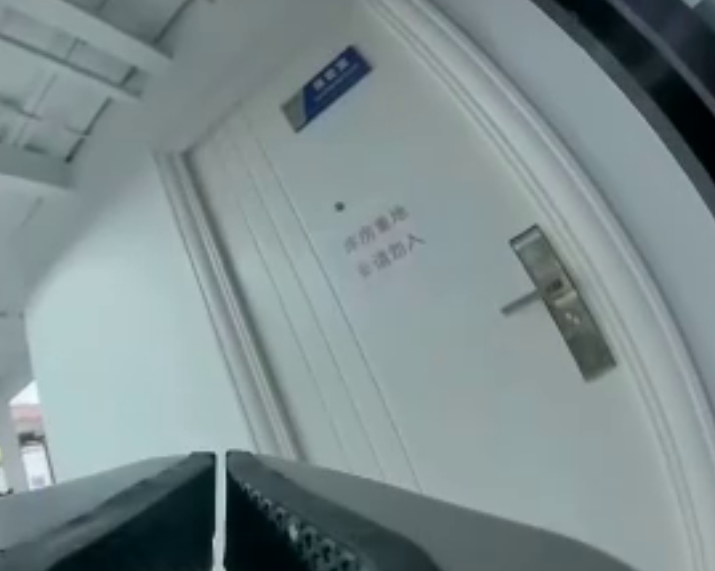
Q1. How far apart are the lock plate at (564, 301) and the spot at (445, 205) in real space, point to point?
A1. I get 33.1 centimeters.

